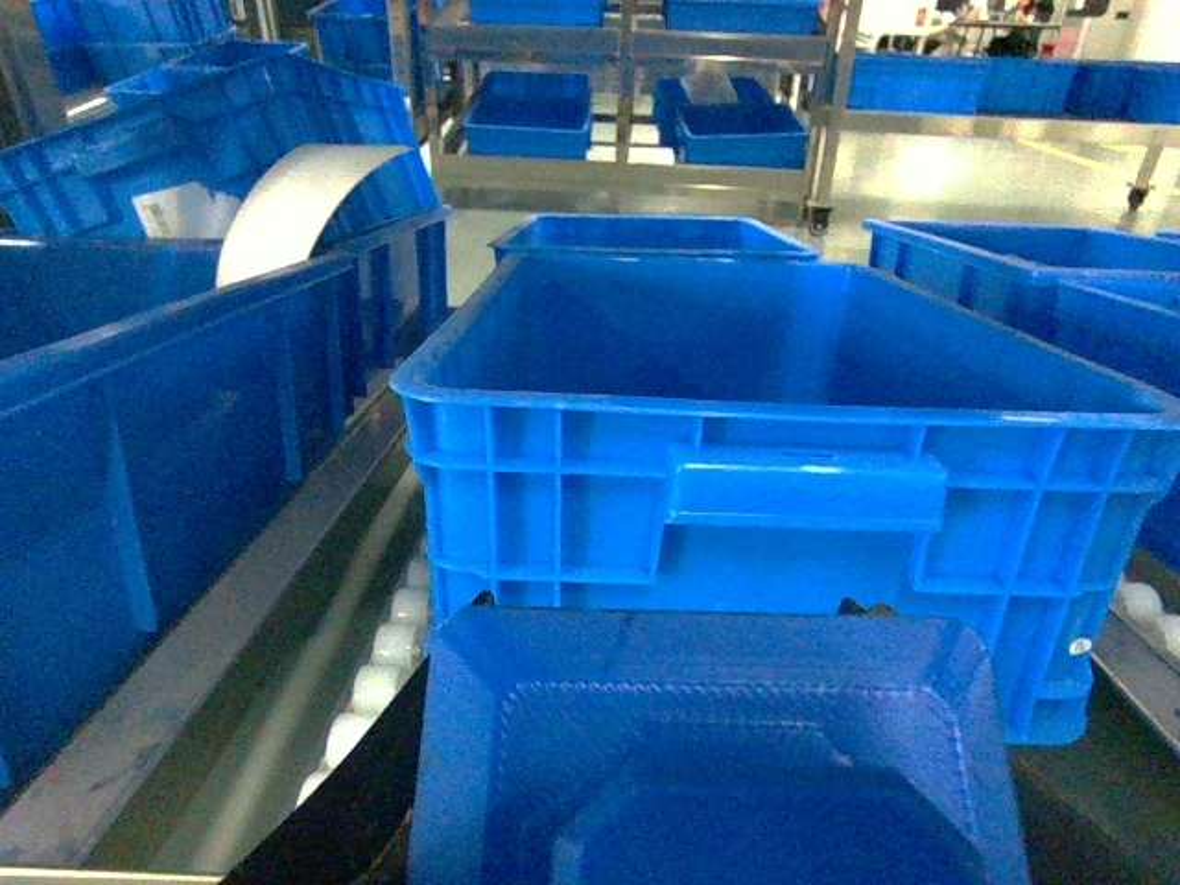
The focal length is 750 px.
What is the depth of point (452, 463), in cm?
28.1
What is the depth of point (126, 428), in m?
0.349
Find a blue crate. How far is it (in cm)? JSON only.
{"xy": [603, 747], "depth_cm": 6.4}
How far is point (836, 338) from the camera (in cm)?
67.7
